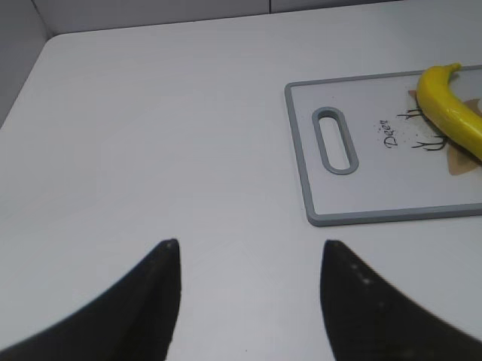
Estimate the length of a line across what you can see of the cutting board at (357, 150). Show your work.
Real span ≈ 17.6 cm
Opposite edges: (296, 156), (451, 142)
Apparent span = sqrt((451 - 296)^2 + (156 - 142)^2) = 156 px
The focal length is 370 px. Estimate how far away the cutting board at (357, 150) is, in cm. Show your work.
Depth = focal length * real span / apparent span = 370 * 17.6 / 156 = 41.7 cm
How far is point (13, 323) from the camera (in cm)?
33.6
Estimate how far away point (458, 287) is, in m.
0.33
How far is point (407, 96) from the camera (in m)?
0.48
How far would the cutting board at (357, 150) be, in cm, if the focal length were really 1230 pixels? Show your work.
Depth = focal length * real span / apparent span = 1230 * 17.6 / 156 = 138.8 cm
